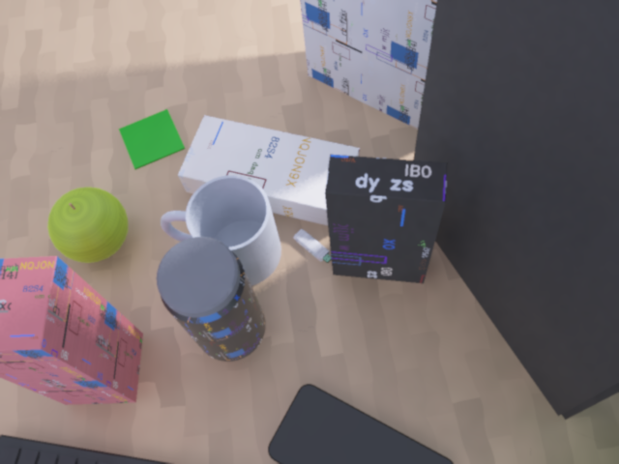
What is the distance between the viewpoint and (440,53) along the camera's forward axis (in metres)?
0.452

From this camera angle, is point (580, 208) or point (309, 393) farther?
point (309, 393)

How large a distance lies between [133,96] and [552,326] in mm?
554

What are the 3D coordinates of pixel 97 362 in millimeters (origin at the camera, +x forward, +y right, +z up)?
(517, -177, -109)

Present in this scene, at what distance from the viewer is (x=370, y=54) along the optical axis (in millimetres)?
658

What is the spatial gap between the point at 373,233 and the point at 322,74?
0.915 feet

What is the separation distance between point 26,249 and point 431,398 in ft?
1.521

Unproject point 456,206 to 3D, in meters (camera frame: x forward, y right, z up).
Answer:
(0.561, 0.133, 0.023)

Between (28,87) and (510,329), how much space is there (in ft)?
2.121

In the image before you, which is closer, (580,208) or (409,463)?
(580,208)

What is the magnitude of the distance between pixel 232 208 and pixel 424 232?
21.9 centimetres

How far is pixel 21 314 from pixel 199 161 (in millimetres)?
288

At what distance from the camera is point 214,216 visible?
0.646 m

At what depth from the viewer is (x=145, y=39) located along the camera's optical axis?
2.659 ft

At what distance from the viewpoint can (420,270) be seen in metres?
0.606

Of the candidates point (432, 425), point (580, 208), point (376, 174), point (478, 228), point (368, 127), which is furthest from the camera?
point (368, 127)

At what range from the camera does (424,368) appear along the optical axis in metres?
0.601

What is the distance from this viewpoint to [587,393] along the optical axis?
1.623 feet

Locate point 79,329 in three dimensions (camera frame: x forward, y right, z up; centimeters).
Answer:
(48.7, -18.1, -7.6)

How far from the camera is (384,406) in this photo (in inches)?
23.16

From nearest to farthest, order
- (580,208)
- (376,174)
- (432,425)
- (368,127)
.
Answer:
(580,208)
(376,174)
(432,425)
(368,127)

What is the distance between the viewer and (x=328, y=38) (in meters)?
0.679
